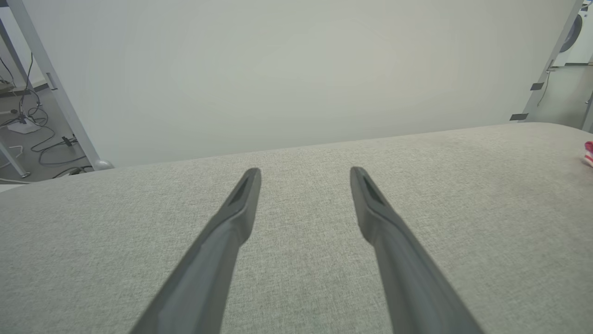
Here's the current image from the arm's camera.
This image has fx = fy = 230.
- What's the straight distance from the pale wall seen at (297, 70) over to the surface at (451, 164)?
- 347 millimetres
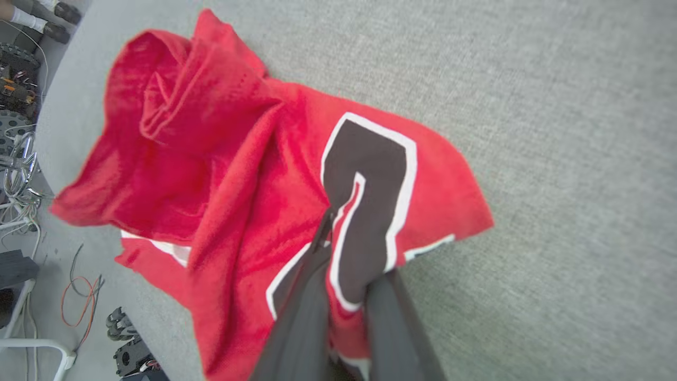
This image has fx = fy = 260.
- What's the straight distance from the surface at (456, 276) over to the garment seen at (211, 158)?
- 150 millimetres
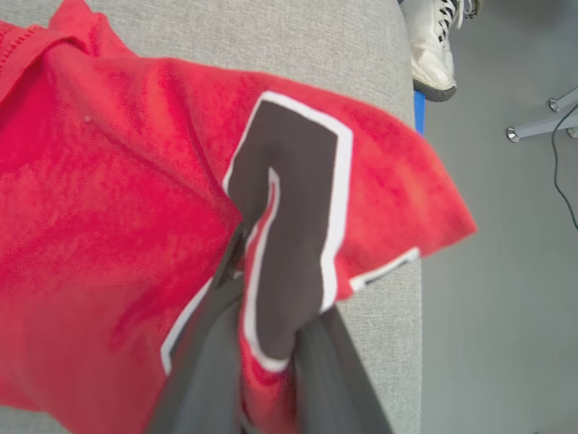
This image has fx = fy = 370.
- What's the straight distance from the garment seen at (57, 212) over to the surface at (416, 363)?
- 240 millimetres
